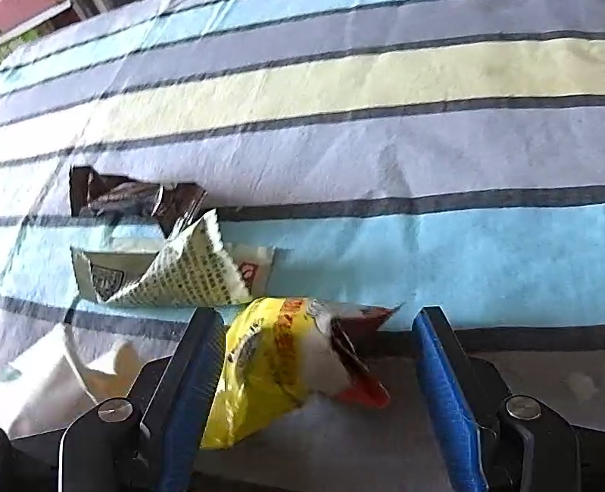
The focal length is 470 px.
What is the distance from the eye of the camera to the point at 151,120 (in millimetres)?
245

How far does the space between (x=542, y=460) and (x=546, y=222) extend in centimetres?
9.8

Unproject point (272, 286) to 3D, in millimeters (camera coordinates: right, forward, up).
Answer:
(-10, 160, -14)

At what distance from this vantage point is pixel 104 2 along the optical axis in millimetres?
860

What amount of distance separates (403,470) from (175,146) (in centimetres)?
18.0

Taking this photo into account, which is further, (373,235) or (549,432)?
(373,235)

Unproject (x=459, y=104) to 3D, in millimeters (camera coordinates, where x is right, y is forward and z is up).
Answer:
(66, 182, 58)

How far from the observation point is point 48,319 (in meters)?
0.18

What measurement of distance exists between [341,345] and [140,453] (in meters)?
0.06

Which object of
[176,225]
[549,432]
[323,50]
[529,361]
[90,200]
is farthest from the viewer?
[323,50]

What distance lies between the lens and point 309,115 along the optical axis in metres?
0.21

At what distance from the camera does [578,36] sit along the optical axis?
18.5cm

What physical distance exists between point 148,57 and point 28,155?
0.354ft

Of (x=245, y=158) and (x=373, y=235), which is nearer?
(x=373, y=235)

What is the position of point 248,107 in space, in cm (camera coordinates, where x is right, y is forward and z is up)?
(-2.7, 22.3, 6.8)

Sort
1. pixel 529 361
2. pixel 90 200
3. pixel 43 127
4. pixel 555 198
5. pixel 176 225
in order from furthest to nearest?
pixel 43 127 > pixel 90 200 > pixel 176 225 > pixel 555 198 > pixel 529 361

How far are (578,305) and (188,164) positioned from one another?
173mm

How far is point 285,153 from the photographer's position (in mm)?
196

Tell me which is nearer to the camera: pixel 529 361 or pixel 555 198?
pixel 529 361

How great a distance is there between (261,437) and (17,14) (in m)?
1.10

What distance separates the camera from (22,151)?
281 mm

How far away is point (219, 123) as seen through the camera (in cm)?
22.3

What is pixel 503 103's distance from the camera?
0.573 ft
